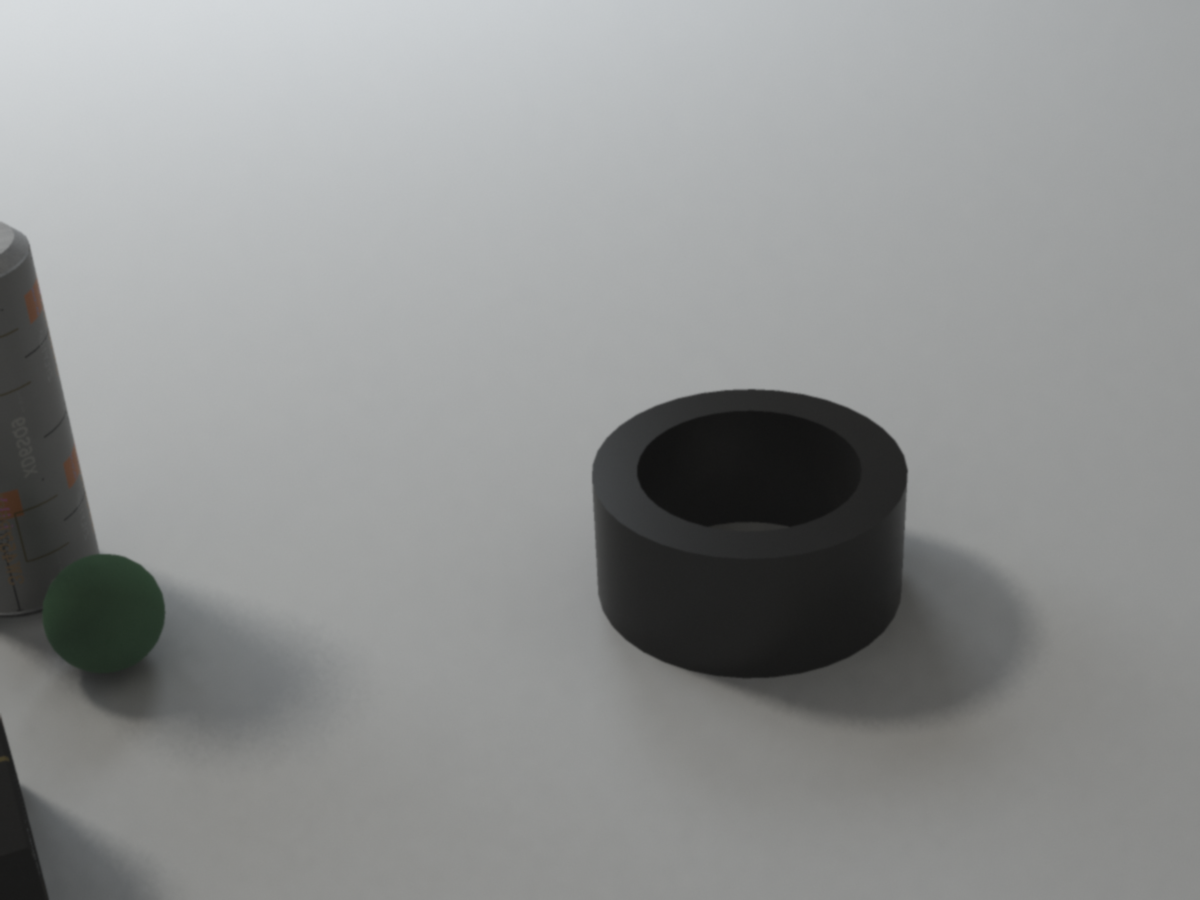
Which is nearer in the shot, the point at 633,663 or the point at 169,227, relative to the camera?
the point at 633,663

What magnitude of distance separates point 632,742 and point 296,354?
0.985 ft

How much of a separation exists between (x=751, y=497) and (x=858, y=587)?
86 millimetres

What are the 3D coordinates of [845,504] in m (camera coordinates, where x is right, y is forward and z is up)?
(0.080, 0.605, -0.018)

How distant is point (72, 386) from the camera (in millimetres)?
794

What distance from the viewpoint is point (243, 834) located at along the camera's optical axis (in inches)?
21.84

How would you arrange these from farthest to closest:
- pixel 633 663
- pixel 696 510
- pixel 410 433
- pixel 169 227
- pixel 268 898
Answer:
pixel 169 227 → pixel 410 433 → pixel 696 510 → pixel 633 663 → pixel 268 898

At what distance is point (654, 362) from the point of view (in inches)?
31.11

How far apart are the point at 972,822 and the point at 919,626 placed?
0.095m

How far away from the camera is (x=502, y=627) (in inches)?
25.05

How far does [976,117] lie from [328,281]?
37.4 cm

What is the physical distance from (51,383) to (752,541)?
0.242 meters

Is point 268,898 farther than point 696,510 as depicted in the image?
No

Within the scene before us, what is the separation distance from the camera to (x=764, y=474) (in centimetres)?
67.2

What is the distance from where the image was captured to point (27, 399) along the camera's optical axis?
2.016ft

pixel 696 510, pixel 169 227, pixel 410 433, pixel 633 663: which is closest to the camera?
pixel 633 663

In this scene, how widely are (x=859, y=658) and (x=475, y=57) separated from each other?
24.21 inches

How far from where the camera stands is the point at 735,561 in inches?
22.95

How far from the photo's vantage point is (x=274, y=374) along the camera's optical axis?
31.32 inches

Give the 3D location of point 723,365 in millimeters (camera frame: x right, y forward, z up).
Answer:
(52, 785, 36)

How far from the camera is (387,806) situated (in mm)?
563

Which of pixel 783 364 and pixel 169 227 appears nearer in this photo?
pixel 783 364

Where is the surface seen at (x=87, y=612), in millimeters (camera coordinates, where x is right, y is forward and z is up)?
(-166, 600, -53)
